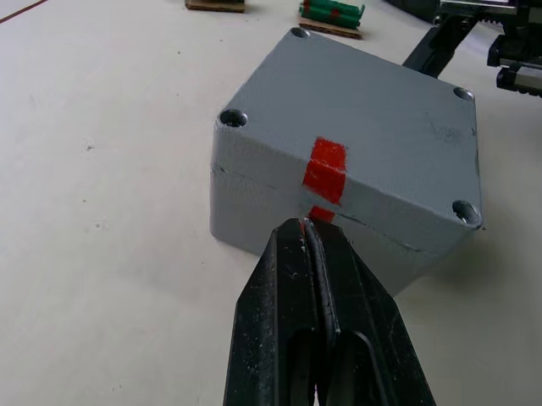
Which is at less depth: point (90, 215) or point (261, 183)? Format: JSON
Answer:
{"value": "point (261, 183)"}
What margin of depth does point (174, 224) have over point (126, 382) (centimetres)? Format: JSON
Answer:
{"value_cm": 3.4}
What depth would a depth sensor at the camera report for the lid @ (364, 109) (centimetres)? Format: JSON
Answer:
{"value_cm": 10.7}
